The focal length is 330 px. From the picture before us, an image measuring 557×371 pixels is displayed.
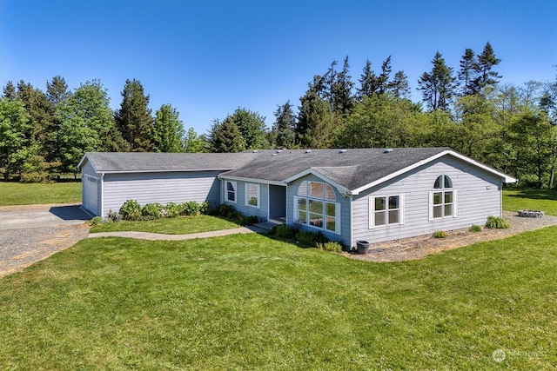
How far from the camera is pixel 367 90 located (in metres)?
50.8

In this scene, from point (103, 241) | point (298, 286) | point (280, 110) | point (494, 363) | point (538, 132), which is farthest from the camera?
point (280, 110)

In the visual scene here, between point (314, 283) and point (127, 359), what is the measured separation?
4398 mm

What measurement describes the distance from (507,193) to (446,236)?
1898 cm

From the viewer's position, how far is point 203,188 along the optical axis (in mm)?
19438

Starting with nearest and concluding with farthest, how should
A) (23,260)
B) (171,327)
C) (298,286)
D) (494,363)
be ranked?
(494,363)
(171,327)
(298,286)
(23,260)

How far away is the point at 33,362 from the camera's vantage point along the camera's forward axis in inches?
194

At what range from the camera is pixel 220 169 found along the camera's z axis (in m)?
19.8

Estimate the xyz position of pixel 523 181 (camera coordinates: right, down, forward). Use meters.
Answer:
(23.49, -0.42, 31.66)

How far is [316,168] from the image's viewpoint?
39.7 feet

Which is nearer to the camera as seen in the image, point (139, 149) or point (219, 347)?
point (219, 347)

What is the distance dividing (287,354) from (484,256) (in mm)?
7961

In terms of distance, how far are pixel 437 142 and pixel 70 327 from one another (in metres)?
31.6

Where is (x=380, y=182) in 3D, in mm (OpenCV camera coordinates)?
(3485, -119, 11250)

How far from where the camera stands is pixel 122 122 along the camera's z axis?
4556 cm

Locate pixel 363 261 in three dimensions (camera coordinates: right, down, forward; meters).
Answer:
(2.55, 2.27, 9.91)

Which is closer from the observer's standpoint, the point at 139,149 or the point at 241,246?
the point at 241,246

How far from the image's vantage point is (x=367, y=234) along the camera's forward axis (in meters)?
11.5

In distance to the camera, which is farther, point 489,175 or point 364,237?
point 489,175

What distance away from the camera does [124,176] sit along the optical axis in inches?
663

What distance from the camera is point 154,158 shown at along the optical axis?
1922 cm

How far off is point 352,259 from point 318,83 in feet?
157

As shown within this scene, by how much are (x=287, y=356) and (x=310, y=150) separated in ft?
54.4
